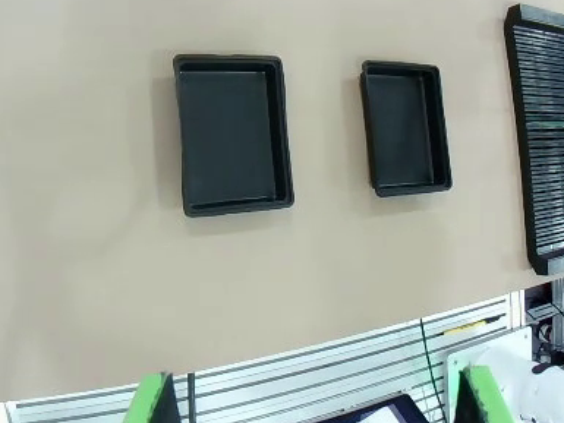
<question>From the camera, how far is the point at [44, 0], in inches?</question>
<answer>21.8 inches</answer>
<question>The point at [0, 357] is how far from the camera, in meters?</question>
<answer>0.535 meters</answer>
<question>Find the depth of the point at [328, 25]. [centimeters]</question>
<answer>70.6 centimeters</answer>
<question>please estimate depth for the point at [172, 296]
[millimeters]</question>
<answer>620 millimeters</answer>
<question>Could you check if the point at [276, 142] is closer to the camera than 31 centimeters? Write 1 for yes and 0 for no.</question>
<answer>0</answer>
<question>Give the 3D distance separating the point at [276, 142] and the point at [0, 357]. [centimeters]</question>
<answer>42.4 centimeters</answer>
